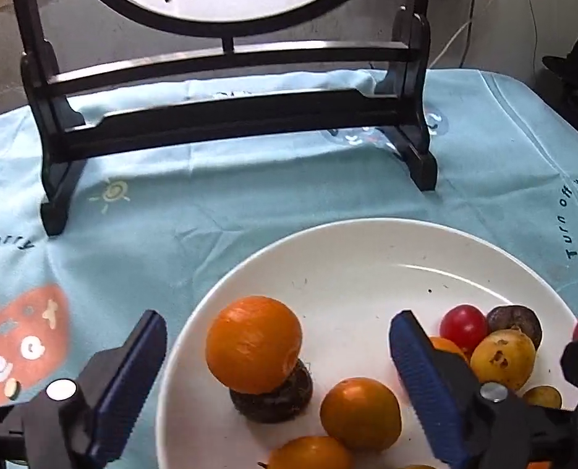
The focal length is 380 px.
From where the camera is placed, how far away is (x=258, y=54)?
0.961 ft

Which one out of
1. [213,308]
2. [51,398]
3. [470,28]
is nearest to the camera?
[51,398]

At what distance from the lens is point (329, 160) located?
0.36m

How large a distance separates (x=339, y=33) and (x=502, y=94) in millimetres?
543

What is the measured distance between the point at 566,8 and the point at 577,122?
436 millimetres

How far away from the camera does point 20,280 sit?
0.786 ft

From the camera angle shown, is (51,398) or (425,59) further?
(425,59)

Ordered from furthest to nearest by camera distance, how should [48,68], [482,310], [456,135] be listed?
[456,135] > [48,68] > [482,310]

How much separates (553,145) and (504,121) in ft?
0.24

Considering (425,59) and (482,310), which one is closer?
(482,310)

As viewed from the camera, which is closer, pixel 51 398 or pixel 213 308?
pixel 51 398

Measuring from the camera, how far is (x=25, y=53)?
0.770 feet

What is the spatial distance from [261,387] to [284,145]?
10.59 inches

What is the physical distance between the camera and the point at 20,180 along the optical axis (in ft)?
1.10

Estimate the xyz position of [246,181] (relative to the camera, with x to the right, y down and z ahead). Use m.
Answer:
(-0.037, -0.046, 0.331)

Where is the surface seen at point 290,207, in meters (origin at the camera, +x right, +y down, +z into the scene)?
(0.002, -0.022, 0.307)

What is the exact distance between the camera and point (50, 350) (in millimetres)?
209

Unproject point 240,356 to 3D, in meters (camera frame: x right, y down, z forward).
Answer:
(-0.020, 0.052, 0.154)

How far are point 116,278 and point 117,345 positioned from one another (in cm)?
5.4

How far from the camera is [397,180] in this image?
1.130 feet

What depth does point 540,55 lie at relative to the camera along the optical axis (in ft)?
3.11

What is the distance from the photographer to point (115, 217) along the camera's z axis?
0.966 feet

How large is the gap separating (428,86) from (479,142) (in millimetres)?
149
